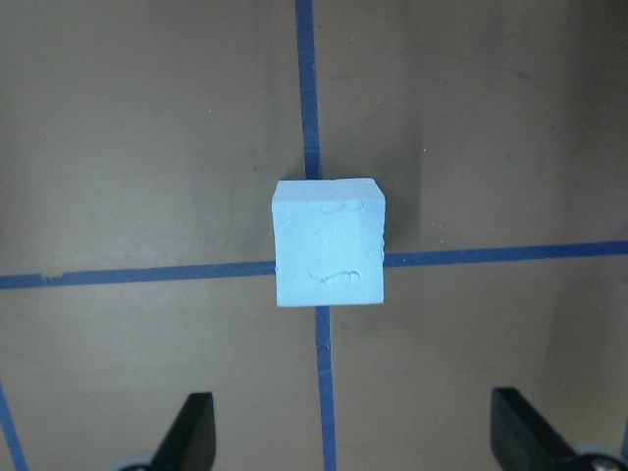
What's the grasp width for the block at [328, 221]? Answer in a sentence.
For the block at [328, 221], the width is 5.3 cm.
